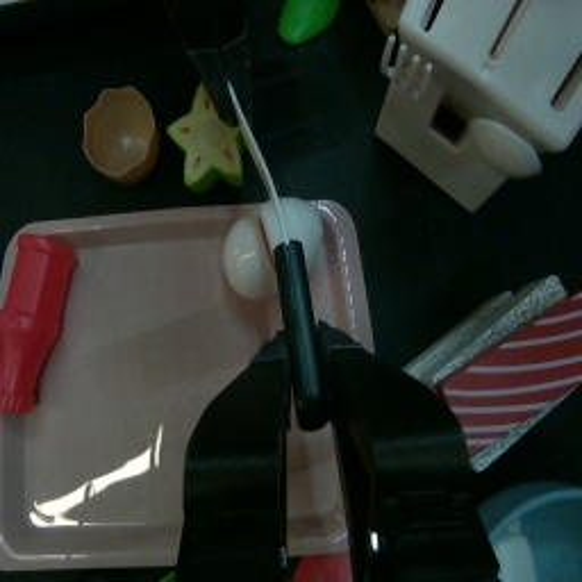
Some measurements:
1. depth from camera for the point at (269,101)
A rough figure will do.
approx. 239 millimetres
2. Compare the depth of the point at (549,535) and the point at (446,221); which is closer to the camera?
the point at (549,535)
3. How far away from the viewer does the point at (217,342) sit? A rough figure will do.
approx. 208 millimetres
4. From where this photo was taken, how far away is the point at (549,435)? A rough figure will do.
approx. 196 millimetres
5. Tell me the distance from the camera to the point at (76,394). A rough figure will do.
approx. 204 millimetres
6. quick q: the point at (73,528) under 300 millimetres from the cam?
yes
